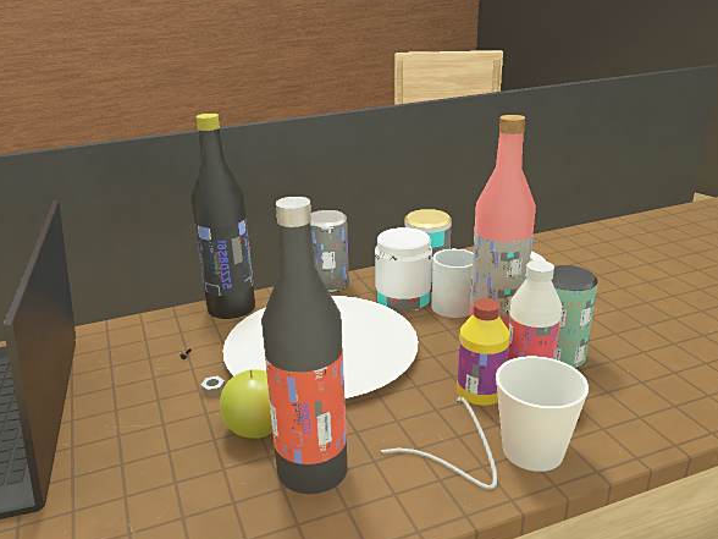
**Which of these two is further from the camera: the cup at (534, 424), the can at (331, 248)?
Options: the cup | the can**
the can

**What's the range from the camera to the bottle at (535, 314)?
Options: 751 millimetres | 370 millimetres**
751 millimetres

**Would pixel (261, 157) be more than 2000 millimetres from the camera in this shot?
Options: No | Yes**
No

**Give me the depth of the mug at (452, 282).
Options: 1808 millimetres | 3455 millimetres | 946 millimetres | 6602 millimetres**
946 millimetres

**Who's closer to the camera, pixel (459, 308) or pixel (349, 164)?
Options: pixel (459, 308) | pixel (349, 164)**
pixel (459, 308)

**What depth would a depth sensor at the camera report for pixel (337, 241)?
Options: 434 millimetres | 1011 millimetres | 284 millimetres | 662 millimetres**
1011 millimetres

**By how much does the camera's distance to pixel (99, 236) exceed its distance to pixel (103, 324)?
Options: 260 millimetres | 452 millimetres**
260 millimetres

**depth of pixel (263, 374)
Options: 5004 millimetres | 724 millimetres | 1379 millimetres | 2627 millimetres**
724 millimetres

